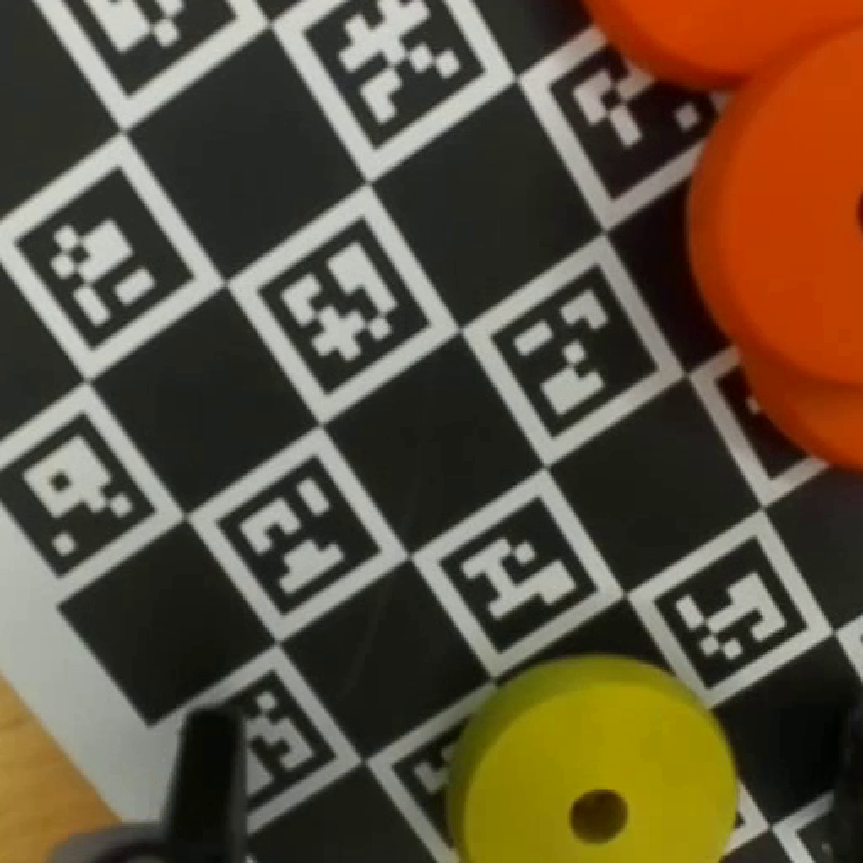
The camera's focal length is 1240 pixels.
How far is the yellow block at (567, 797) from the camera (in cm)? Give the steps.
Actual size ≈ 3.6 cm
Edges: (450, 797), (735, 797)
Apparent size = 735 − 450 = 285 px
Distance = focal length × actual size / apparent size = 1240 × 3.6 / 285 = 15.7 cm
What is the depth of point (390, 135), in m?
0.140
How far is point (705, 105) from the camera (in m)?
0.141
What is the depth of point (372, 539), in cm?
15.4
